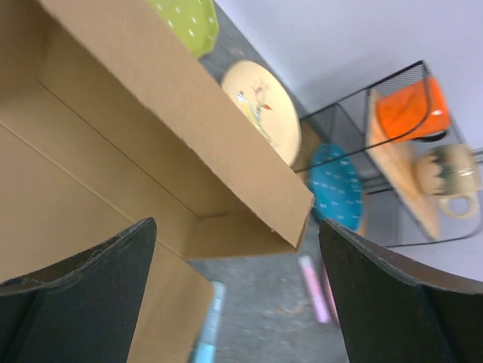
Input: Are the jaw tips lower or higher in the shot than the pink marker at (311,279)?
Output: In the shot, the jaw tips appear higher than the pink marker at (311,279).
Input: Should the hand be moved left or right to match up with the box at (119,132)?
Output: Pretty sure it's left.
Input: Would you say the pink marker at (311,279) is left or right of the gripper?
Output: That's right.
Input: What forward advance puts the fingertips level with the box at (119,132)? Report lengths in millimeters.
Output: Close to 164 millimeters.
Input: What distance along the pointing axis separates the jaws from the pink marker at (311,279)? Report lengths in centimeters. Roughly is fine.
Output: The pink marker at (311,279) is 13 centimeters ahead.
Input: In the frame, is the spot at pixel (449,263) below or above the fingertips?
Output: In the frame, the spot at pixel (449,263) is below the fingertips.
